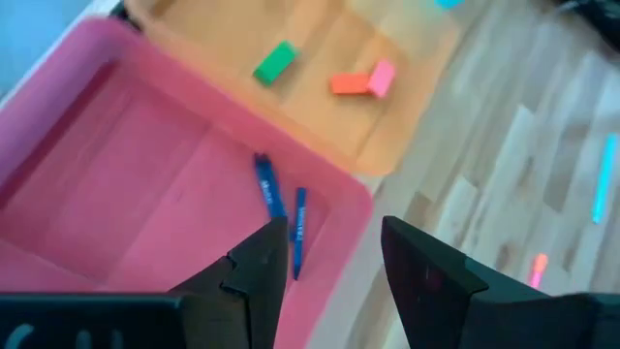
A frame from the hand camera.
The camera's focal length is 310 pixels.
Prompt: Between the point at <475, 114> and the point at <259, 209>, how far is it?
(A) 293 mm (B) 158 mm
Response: A

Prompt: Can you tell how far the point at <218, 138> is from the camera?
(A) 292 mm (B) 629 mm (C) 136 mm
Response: A

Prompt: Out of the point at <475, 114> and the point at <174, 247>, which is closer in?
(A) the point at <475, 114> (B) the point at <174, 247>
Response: B

